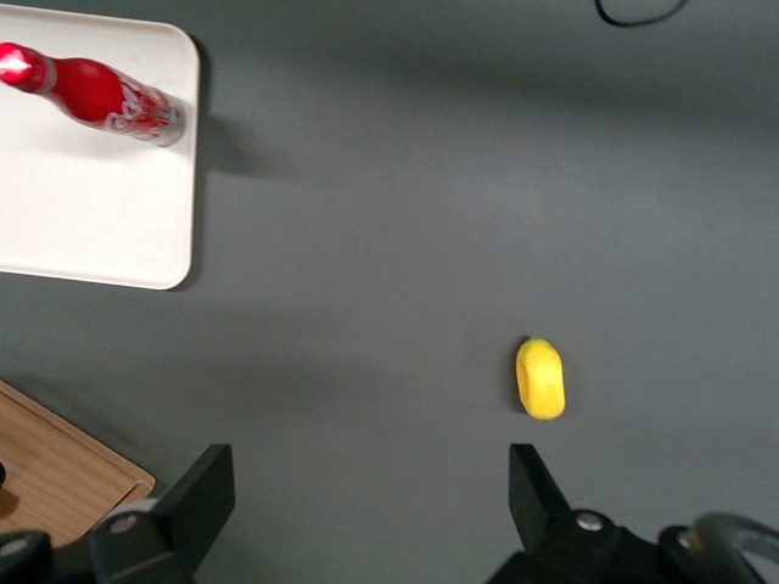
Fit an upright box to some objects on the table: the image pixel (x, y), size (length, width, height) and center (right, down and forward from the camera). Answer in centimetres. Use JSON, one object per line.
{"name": "yellow mango", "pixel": [539, 376], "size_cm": [7.8, 4.2, 5.2], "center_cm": [15.2, 8.6, 48.5]}

